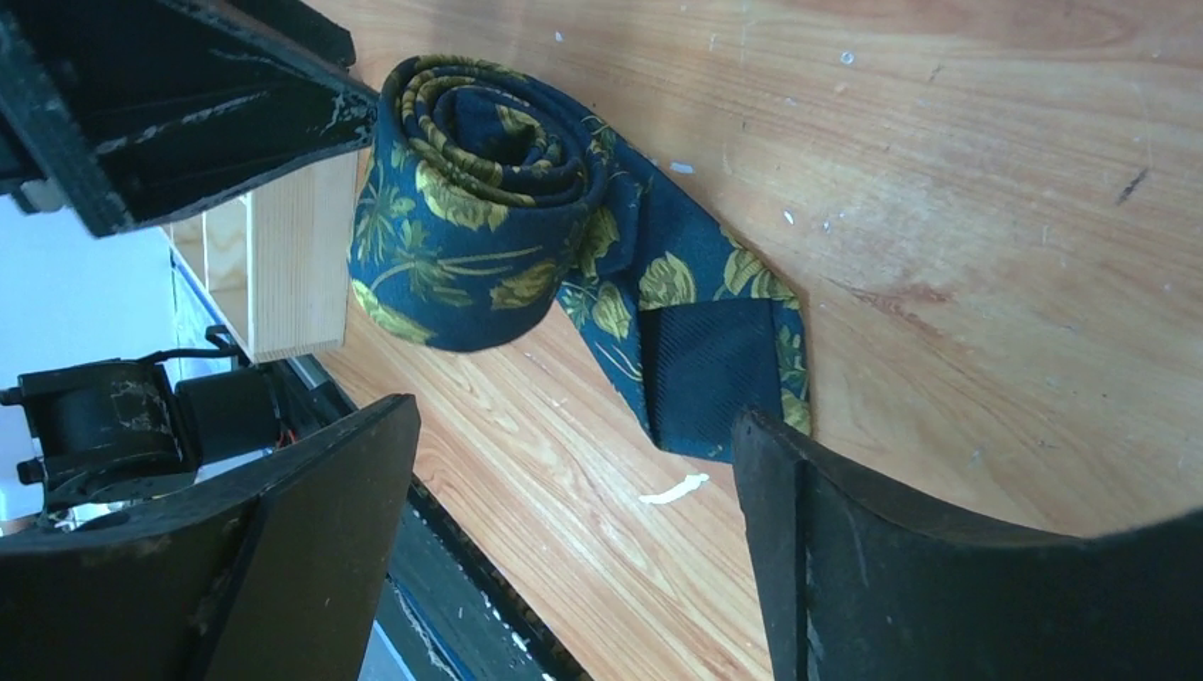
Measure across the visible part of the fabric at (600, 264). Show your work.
Actual size ≈ 12.7 cm
Endpoints: (370, 166), (803, 351)
Apparent size = √((803 - 370)² + (351 - 166)²) = 471 px
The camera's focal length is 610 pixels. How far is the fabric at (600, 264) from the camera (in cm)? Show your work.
Depth = focal length × actual size / apparent size = 610 × 12.7 / 471 = 16.4 cm
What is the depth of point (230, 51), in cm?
15.4
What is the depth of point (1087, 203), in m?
0.119
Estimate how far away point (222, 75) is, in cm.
15.6
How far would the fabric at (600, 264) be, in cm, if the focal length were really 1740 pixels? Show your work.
Depth = focal length × actual size / apparent size = 1740 × 12.7 / 471 = 46.9 cm
